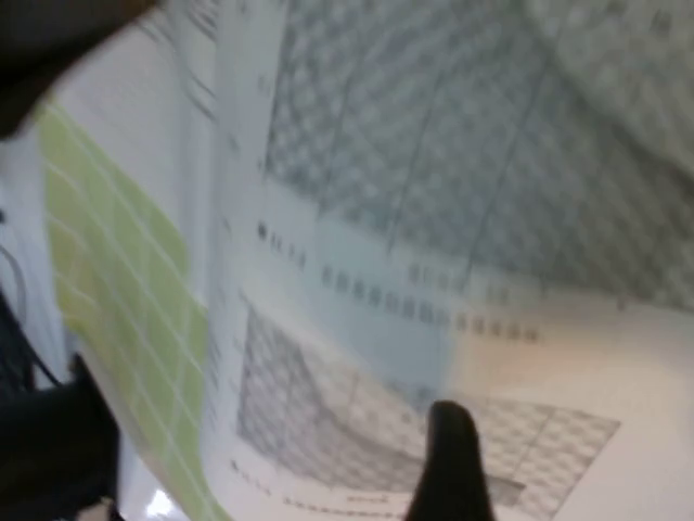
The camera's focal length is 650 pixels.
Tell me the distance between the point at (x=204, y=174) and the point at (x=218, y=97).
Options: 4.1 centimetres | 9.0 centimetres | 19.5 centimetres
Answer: 4.1 centimetres
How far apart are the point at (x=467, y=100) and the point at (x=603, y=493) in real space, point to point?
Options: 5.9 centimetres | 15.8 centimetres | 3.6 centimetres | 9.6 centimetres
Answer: 9.6 centimetres
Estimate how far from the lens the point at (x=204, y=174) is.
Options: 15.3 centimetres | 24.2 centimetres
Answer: 24.2 centimetres
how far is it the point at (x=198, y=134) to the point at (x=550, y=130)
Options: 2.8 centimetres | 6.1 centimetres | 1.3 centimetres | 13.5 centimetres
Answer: 13.5 centimetres
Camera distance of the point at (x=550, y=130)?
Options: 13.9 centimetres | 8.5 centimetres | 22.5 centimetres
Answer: 13.9 centimetres
